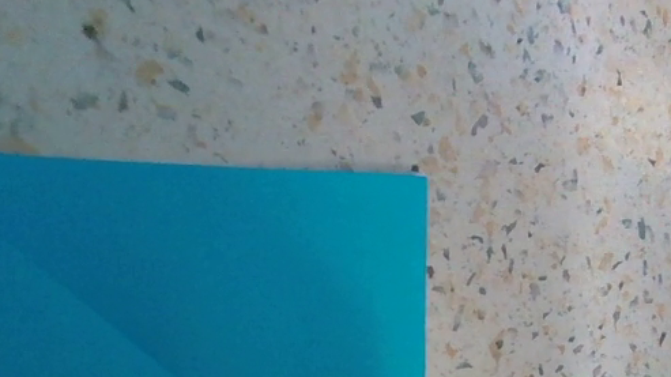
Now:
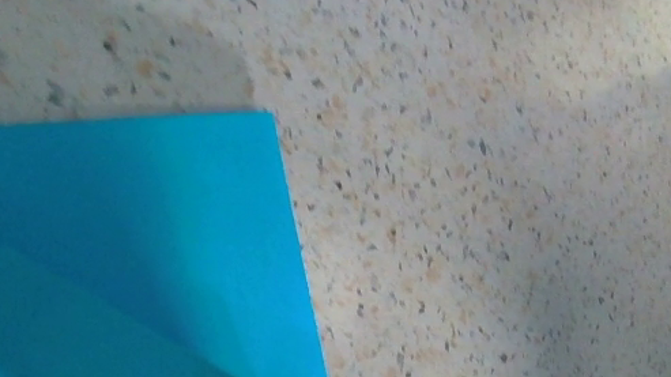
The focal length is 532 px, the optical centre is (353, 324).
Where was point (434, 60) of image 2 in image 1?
[594, 101]
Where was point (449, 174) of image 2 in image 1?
[590, 264]
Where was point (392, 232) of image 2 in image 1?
[498, 343]
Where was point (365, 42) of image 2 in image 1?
[500, 66]
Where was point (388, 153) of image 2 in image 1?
[509, 228]
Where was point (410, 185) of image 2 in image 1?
[533, 277]
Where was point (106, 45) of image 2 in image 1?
[89, 31]
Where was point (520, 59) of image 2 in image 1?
out of view
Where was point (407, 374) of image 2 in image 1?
out of view
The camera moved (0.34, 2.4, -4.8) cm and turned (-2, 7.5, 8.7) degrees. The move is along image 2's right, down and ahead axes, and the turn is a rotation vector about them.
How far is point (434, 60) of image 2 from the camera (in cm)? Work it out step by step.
In image 1: (594, 101)
Lens distortion: small
With the camera's turn undone = (594, 101) rotated by (2, -7.5, -8.7) degrees = (482, 61)
Parallax in x = 482 - 434 = 48 px
Pixels from centre = 482 - 353 = 129 px
Depth = (focal length × move right - pixels from centre × move ahead) / parallax = (532 × 0.34 - 129 × (-4.8)) / 48 = (180.88 - (-619.2)) / 48 = 800.08 / 48 = 16.7 cm
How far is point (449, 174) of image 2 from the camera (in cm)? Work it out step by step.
In image 1: (590, 264)
Lens distortion: small
With the camera's turn undone = (590, 264) rotated by (2, -7.5, -8.7) degrees = (500, 220)
Parallax in x = 500 - 449 = 51 px
Pixels from centre = 500 - 353 = 147 px
Depth = (focal length × move right - pixels from centre × move ahead) / parallax = (532 × 0.34 - 147 × (-4.8)) / 51 = (180.88 - (-705.6)) / 51 = 886.48 / 51 = 17.4 cm
